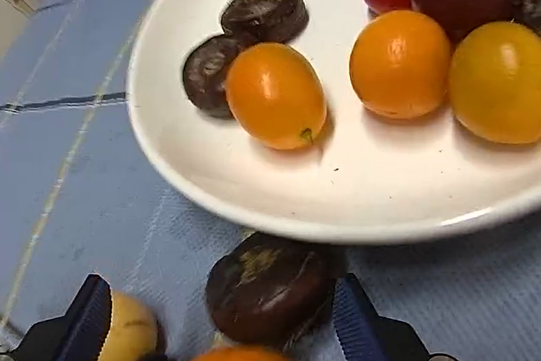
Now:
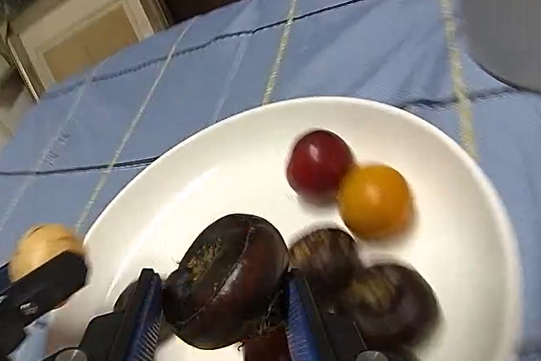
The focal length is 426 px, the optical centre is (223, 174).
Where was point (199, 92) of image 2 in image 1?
out of view
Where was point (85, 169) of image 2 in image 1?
out of view
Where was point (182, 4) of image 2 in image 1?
out of view
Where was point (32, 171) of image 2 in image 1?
out of view
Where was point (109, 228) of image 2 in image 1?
out of view
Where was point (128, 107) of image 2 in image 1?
out of view
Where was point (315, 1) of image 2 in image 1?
out of view
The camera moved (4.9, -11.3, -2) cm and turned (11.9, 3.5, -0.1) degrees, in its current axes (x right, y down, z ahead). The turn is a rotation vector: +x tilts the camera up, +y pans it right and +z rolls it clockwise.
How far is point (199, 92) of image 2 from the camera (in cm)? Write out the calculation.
Same point in image 1: out of view, so can't triangulate
Depth by eye ≈ 40.7 cm
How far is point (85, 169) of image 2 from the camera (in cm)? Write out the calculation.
Same point in image 1: out of view, so can't triangulate
Depth by eye ≈ 43.0 cm
